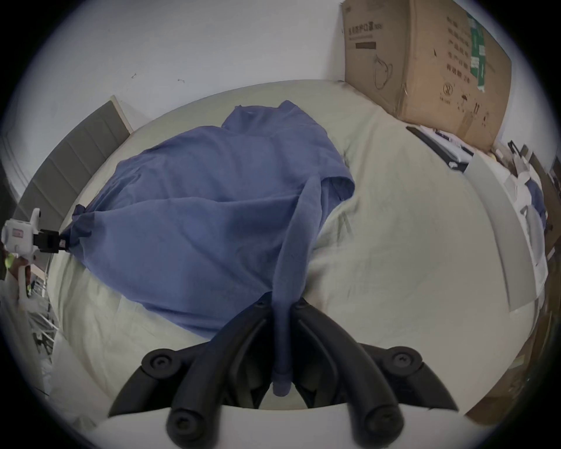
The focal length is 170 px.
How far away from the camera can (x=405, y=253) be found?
134mm

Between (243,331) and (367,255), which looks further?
(367,255)

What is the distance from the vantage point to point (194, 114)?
0.490m

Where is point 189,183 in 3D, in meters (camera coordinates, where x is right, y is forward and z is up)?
(-0.130, 0.210, 0.059)

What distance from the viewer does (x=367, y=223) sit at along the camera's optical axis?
0.157 m

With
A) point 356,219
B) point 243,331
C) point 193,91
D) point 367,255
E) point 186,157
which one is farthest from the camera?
point 193,91

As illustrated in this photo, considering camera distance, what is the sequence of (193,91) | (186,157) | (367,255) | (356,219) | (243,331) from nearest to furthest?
(243,331), (367,255), (356,219), (186,157), (193,91)

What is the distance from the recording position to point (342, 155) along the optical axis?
0.219 metres

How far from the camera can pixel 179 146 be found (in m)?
0.271

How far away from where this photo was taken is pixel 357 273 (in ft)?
0.436

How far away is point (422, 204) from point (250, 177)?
0.739 ft

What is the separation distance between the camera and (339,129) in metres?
0.266

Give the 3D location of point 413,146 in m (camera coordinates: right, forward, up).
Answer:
(0.259, 0.231, 0.153)

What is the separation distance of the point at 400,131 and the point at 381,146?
0.118 m

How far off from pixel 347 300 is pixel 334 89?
0.699 metres

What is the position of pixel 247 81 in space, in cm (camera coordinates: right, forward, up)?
(-17.8, 68.0, 78.4)

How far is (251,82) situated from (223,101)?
0.337m

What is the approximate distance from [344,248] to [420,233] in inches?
3.82

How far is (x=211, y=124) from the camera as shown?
367 millimetres

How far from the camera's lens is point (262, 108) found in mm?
317

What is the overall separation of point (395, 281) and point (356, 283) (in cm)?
4.0

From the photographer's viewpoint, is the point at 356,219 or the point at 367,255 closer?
the point at 367,255

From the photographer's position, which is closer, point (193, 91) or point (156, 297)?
point (156, 297)
